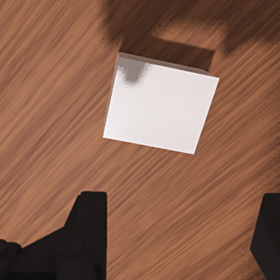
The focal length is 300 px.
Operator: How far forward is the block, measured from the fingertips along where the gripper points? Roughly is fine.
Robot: 89 millimeters
